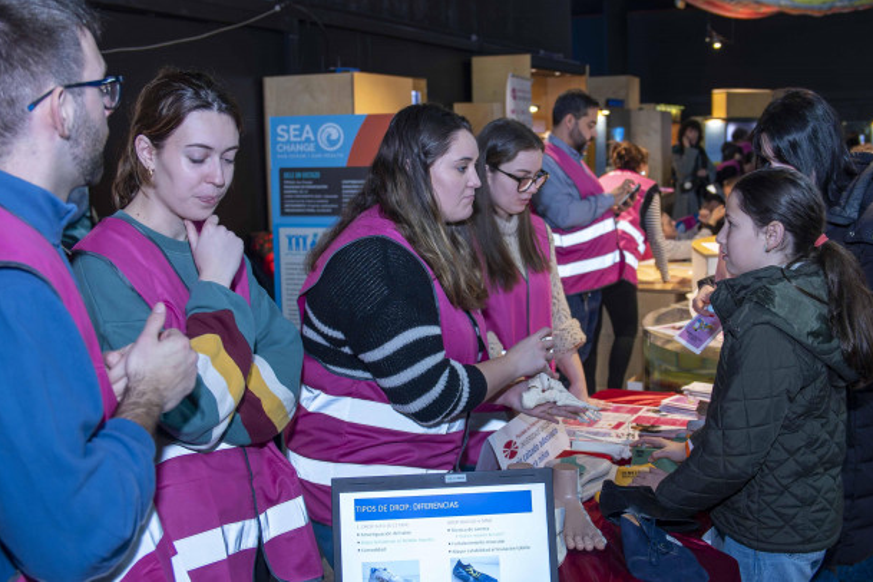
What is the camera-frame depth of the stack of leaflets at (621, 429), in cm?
241.0
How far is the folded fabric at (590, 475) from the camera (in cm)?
202.3
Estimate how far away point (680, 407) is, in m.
2.637
